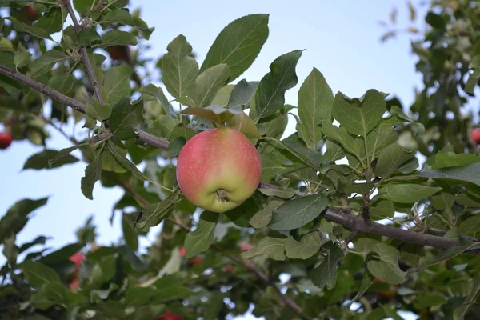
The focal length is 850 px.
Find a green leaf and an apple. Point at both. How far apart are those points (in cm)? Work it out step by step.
Green leaf: at (314, 106), depth ~ 76.1 cm
Apple: at (218, 170), depth ~ 69.9 cm
Difference in the image plane ~ 10.2 cm
Depth difference = 76.1 - 69.9 = 6.2 cm
Distance = sqrt(difference in the image plane**2 + depth difference**2) = sqrt(10.2**2 + 6.2**2) = 11.9 cm
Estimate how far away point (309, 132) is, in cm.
77.4
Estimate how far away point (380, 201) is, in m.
0.776
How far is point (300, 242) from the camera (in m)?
0.770
